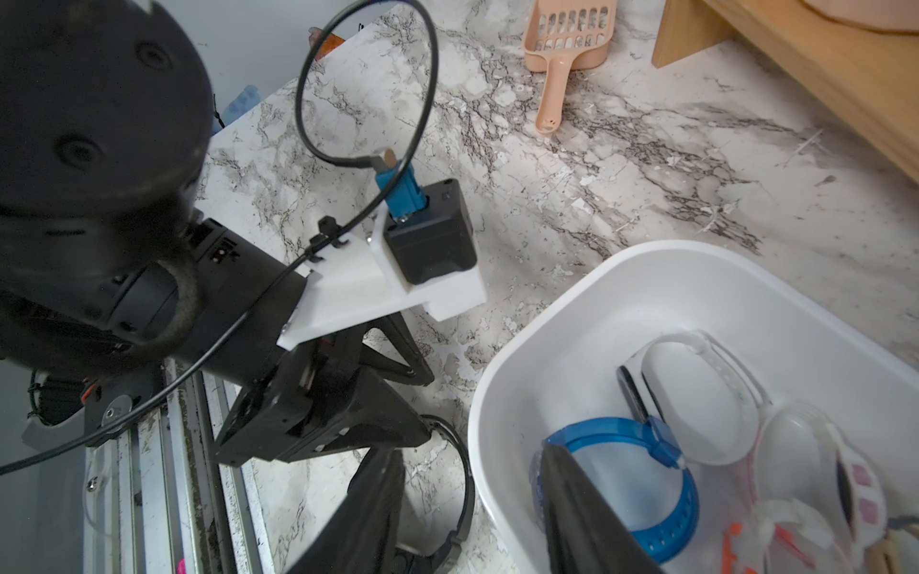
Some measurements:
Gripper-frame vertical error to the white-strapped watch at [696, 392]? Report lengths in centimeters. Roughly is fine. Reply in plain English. In the gripper's own frame, the vertical correction needed to align with the white-strapped watch at [696, 392] is 5cm down.
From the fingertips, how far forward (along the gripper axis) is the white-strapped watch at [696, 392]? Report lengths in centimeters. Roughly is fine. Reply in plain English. The approach-axis offset between the TCP and the white-strapped watch at [696, 392] is 8cm.
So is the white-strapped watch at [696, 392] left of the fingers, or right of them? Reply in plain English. Relative to my fingers, the white-strapped watch at [696, 392] is on my right.
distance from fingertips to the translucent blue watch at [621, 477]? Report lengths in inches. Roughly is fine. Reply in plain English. Straight-line range from the fingertips to the translucent blue watch at [621, 477]: 5in.
